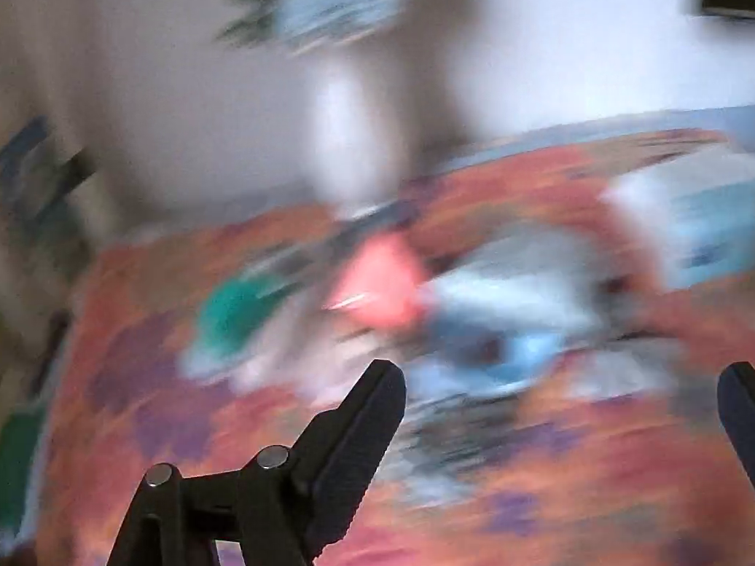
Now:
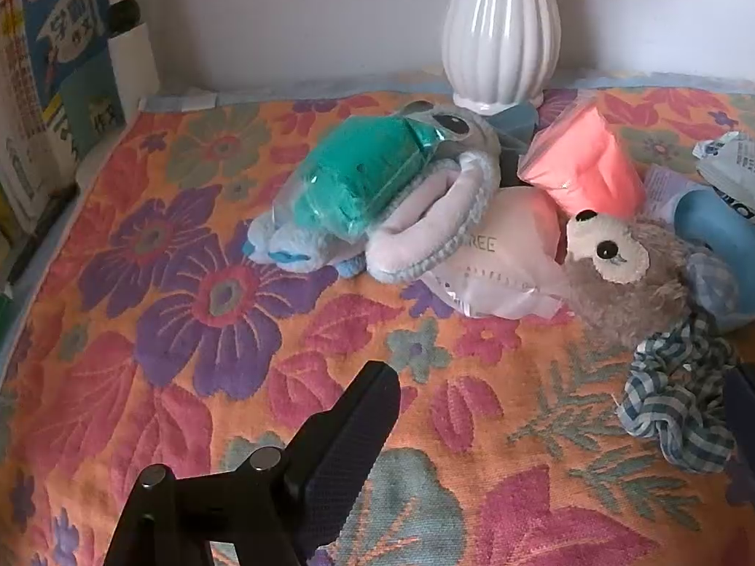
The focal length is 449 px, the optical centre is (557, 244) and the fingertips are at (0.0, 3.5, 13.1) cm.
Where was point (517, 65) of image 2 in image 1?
[377, 169]
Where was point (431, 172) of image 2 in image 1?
[282, 304]
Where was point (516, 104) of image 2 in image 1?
[384, 203]
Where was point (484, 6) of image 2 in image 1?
[341, 124]
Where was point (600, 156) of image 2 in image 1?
[386, 276]
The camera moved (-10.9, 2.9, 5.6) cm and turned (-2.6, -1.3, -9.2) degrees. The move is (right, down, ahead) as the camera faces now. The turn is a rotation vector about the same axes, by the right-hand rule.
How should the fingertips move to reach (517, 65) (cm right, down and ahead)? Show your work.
Same point in image 1: (377, 169)
Lens distortion: too large to triangulate
Depth ~ 30.1 cm
Right of the camera ~ -2.9 cm
Down from the camera ~ -12.8 cm
From the fingertips = (right, down, depth) - fingertips = (-2.9, -12.8, 30.1) - (0.0, 3.5, 13.1) = (-2.9, -16.3, 17.0) cm
Is that point where the fingertips would close? no
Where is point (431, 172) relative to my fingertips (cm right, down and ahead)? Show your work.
Same point in image 1: (282, 304)
Lens distortion: too large to triangulate
Depth ~ 16.4 cm
Right of the camera ~ -4.8 cm
Down from the camera ~ -2.7 cm
From the fingertips = (right, down, depth) - fingertips = (-4.8, -2.7, 16.4) - (0.0, 3.5, 13.1) = (-4.8, -6.2, 3.3) cm
Is that point where the fingertips would close? no
